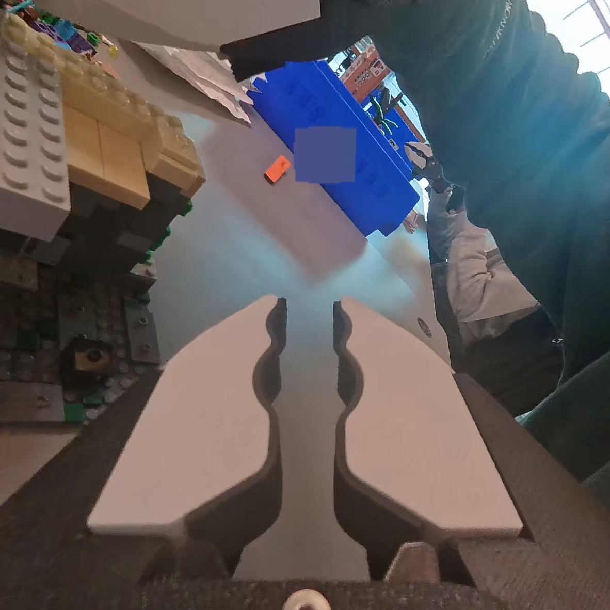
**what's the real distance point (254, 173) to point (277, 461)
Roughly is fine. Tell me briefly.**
The direct distance between point (254, 173) and point (277, 461) works out to 44 cm.

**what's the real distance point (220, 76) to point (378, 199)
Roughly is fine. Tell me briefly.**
The direct distance between point (220, 76) and point (378, 199) works out to 26 cm.

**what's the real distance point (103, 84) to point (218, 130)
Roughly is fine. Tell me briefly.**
The direct distance between point (103, 84) and point (218, 130) works out to 33 cm.

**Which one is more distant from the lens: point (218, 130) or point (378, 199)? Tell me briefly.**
Between point (218, 130) and point (378, 199), the object deeper in the scene is point (378, 199).

